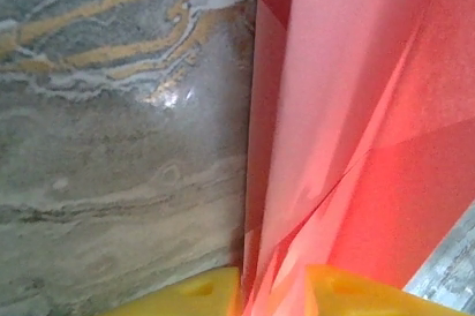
What left-right and up-down translation of the end effector aligns it with the slim salmon-pink paper plane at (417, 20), leaving depth alone in metres? Format: JSON Positive means left and down.
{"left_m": -0.033, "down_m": -0.048}
How far does the hand need to go straight ahead to be even with the slim salmon-pink paper plane in metres? Format: JSON
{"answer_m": 0.032}
